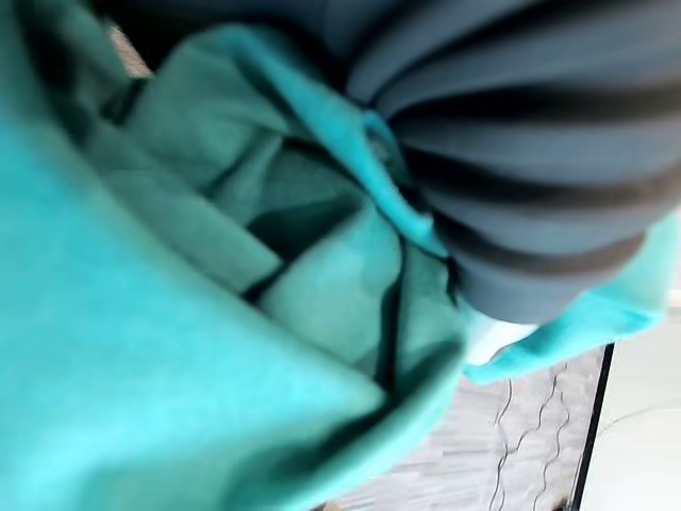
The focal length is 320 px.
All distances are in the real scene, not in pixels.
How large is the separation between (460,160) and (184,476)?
96 millimetres

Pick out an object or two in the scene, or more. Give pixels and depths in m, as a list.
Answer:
- cloth (213,318): 0.068 m

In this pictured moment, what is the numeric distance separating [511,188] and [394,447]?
0.07m

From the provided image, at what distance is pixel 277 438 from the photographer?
0.08 metres

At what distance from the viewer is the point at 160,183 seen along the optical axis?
7.3 cm

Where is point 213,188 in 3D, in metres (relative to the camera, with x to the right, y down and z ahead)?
(-0.033, -0.018, 0.077)

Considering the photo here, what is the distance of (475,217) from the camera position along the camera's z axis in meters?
0.08

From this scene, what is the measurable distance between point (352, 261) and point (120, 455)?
6.4 centimetres

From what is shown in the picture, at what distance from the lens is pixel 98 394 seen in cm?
6.1

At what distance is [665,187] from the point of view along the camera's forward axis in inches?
2.75

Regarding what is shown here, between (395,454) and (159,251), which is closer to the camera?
(159,251)

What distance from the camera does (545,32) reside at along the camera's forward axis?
51 millimetres

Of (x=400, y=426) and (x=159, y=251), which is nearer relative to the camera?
(x=159, y=251)

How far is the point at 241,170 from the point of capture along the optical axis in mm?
78

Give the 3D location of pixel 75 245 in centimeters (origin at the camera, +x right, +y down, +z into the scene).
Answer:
(-4.9, -0.4, 5.8)

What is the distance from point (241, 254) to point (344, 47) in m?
0.05

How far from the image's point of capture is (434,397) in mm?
91
